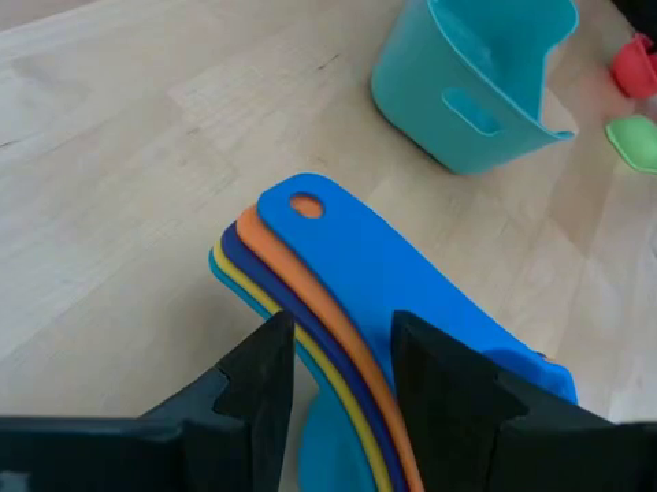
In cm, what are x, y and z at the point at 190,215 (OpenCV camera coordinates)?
(-5.3, -1.2, 16.8)

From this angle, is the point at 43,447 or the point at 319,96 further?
the point at 319,96

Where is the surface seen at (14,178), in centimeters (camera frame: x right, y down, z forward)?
(-10.4, -2.2, 13.9)

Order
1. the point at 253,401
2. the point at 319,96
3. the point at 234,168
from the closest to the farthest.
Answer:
the point at 253,401 < the point at 234,168 < the point at 319,96

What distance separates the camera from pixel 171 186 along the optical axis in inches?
6.62

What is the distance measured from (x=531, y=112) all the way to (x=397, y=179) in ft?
0.32

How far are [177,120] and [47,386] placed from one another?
11.1 cm

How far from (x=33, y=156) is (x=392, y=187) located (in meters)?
0.16

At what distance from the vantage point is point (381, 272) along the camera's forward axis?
0.397ft

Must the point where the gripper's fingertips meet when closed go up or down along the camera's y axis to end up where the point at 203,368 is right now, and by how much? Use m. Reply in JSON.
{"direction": "down", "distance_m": 0.022}

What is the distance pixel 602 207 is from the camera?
1.162 ft

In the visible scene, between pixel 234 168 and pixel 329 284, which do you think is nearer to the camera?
pixel 329 284

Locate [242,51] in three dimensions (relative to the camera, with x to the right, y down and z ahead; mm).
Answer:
(-42, -95, 213)

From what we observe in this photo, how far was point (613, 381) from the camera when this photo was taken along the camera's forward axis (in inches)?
10.96

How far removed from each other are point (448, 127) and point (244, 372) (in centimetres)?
19.5

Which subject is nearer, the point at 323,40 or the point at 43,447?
the point at 43,447

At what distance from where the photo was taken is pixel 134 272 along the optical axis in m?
0.15

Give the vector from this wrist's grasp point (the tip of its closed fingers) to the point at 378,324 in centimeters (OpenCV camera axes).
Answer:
(1.0, 0.0, 0.3)

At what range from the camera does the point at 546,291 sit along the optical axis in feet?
0.90

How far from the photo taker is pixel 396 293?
12.0 centimetres

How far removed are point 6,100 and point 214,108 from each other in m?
0.08

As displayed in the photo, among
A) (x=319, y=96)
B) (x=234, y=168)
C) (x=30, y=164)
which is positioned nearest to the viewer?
(x=30, y=164)

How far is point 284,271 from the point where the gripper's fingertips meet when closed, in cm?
2.0

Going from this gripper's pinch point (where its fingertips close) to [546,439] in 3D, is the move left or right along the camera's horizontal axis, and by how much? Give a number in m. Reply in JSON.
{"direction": "right", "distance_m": 0.022}

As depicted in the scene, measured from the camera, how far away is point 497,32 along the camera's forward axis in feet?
1.06

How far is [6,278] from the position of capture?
0.13 metres

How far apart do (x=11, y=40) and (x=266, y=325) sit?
0.15 meters
